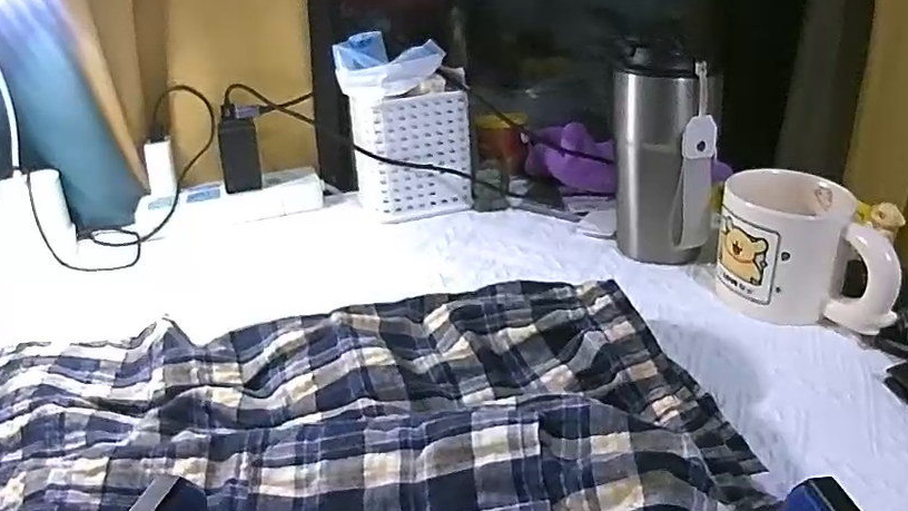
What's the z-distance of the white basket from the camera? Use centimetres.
59 cm or so.

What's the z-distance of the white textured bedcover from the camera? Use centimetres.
37 cm or so.

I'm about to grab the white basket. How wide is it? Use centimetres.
It's about 11 cm across.

